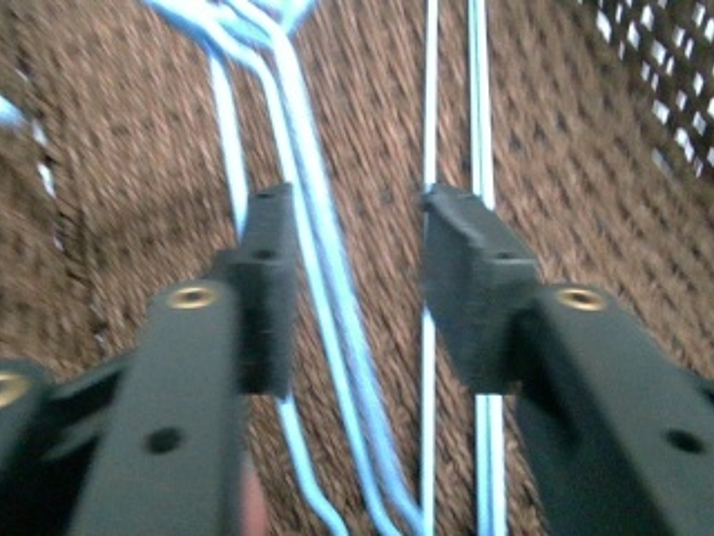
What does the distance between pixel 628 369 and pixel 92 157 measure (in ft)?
0.665

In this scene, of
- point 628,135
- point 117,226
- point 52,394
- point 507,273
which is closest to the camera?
point 52,394

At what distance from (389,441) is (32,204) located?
0.492 feet

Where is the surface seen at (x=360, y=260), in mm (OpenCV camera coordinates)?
(1, -3, 190)

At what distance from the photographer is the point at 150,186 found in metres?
0.192

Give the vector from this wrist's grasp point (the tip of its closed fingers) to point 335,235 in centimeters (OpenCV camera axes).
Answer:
(-0.7, -0.8, 8.5)

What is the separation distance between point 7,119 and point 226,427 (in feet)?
0.560

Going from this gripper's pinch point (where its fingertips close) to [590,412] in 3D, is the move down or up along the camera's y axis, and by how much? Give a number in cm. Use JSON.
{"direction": "down", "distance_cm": 2.2}

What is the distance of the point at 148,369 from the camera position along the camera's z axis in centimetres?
6.1

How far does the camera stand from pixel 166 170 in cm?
19.5

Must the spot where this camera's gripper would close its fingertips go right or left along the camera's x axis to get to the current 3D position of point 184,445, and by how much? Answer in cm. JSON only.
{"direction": "left", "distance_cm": 1.7}

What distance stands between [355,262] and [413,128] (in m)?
0.065

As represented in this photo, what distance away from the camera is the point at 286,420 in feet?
0.562

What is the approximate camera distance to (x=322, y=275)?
18.8 centimetres

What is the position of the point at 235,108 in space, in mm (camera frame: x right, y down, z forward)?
(-52, -69, 205)

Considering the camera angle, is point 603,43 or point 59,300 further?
point 603,43

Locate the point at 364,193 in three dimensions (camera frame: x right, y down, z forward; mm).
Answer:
(3, -30, 199)

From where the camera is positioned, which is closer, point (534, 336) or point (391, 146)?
point (534, 336)

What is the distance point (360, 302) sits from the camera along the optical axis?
185 millimetres

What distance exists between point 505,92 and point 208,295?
0.607ft

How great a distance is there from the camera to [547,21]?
0.755 ft

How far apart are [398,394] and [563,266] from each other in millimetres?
83

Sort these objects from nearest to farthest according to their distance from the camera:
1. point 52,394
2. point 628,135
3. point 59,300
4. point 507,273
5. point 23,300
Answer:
1. point 52,394
2. point 507,273
3. point 23,300
4. point 59,300
5. point 628,135

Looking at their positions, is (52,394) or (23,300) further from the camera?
(23,300)

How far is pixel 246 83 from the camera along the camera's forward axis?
0.686 feet

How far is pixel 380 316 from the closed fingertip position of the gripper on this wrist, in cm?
8.1

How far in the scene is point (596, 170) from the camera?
0.209 meters
